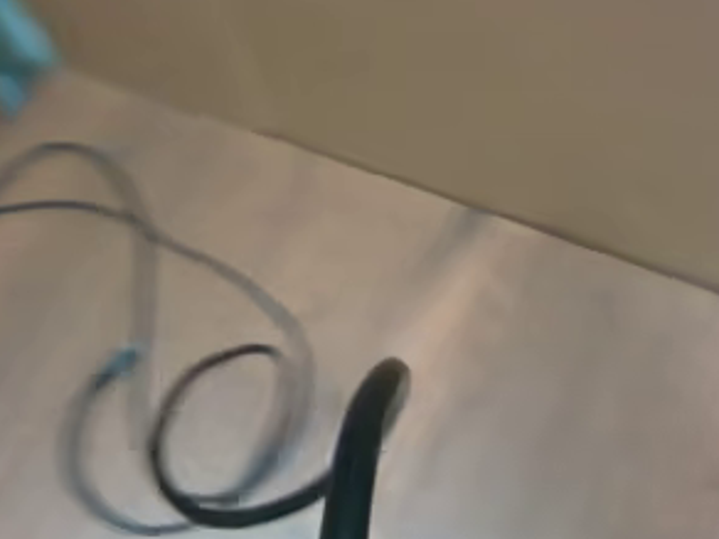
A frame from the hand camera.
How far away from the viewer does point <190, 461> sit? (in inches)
About 20.6 inches.
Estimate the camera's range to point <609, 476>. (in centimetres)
About 49.0 centimetres from the camera.
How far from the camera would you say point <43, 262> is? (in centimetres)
The depth is 60.2 centimetres.
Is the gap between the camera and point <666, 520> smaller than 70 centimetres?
yes
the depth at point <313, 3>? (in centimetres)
Around 44.9 centimetres.
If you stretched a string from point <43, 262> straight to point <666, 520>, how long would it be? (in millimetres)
approx 469 millimetres
